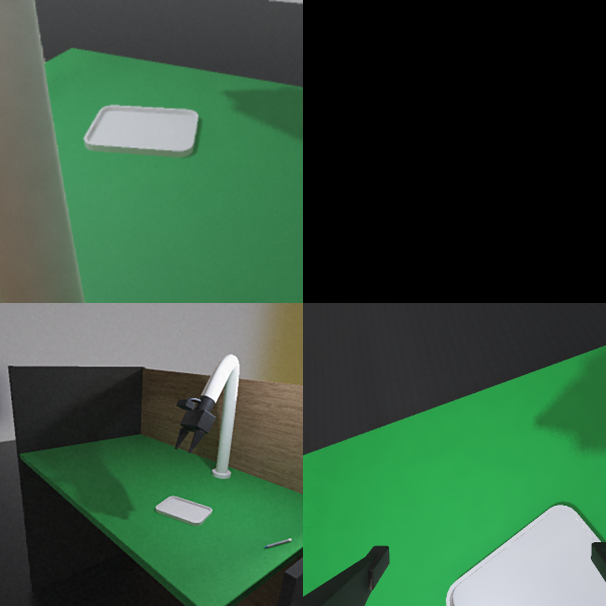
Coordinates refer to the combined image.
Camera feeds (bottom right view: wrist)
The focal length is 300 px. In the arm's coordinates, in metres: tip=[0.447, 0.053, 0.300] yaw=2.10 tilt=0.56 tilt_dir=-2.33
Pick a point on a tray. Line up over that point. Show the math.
Tray: at (537, 576)
Spot straight below the gripper: (526, 565)
Offset right in the image ≈ 0.012 m
Offset up in the image ≈ -0.012 m
Image right, in the arm's axes = (cos(yaw), sin(yaw)) = (cos(2.10), sin(2.10)) = (-0.505, 0.863)
Image up, in the arm's axes = (-sin(yaw), cos(yaw)) = (-0.863, -0.505)
Move = offset right · image right + offset up · image up = 0.012 · (-0.505, 0.863) + (-0.012) · (-0.863, -0.505) = (0.004, 0.016) m
Goal = tip + move = (0.447, 0.053) + (0.004, 0.016) = (0.451, 0.069) m
Length of the move = √(0.004² + 0.016²) = 0.016 m
Lined up before the move (within 0.02 m)? 0.016 < 0.02, so yes
